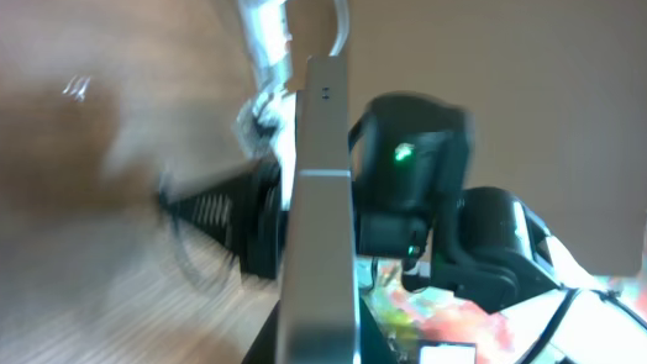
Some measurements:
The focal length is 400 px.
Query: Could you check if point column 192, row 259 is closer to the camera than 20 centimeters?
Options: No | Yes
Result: No
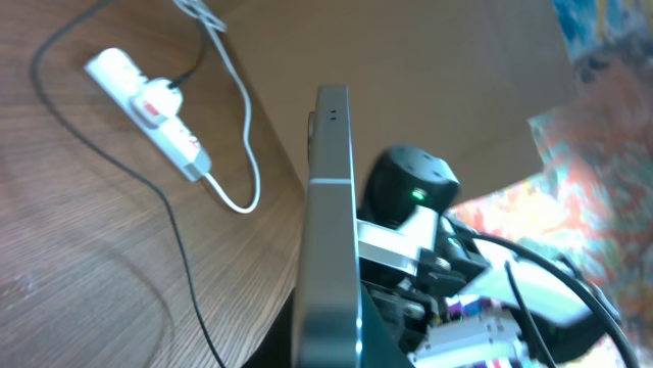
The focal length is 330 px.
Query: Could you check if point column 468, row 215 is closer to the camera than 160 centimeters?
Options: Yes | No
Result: No
